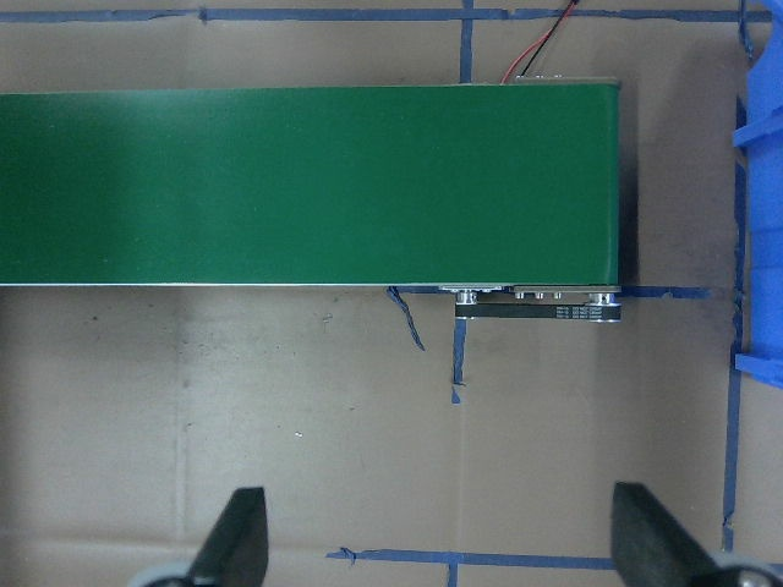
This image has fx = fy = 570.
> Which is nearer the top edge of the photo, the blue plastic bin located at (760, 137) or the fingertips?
the blue plastic bin located at (760, 137)
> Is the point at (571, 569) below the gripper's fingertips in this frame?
yes
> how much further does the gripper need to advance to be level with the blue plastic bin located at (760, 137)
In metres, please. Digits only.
0.304
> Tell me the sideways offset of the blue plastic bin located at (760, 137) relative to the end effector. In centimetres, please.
27.5 to the right
